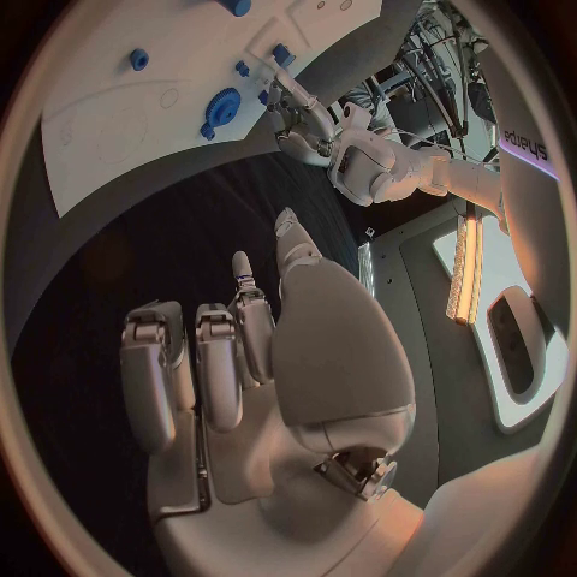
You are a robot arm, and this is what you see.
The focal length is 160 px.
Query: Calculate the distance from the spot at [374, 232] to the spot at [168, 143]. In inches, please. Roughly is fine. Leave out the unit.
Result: 126
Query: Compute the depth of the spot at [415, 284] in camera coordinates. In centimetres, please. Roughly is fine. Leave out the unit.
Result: 160
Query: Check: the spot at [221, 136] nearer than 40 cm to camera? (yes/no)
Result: Yes.
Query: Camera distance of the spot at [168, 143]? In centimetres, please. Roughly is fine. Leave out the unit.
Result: 17
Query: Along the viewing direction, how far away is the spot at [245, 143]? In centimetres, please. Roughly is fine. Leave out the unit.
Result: 39
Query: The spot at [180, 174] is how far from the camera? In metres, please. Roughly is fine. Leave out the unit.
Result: 0.27
